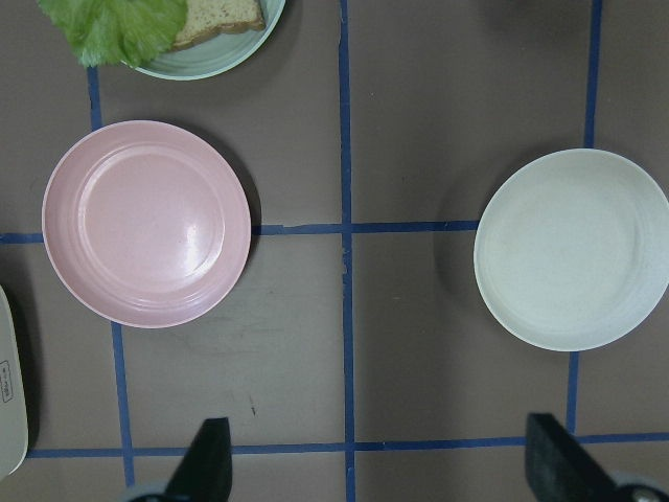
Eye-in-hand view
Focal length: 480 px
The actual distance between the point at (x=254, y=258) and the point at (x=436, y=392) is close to 240 millimeters.
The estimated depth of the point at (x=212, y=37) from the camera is 453 millimeters.
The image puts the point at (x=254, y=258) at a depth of 496 millimeters.
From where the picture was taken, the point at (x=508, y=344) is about 512 millimeters away.
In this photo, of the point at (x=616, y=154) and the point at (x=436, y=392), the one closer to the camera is the point at (x=616, y=154).
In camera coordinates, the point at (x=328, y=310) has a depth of 504 millimeters.
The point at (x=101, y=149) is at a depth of 462 millimeters.
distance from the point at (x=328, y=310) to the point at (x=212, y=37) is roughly 287 millimeters
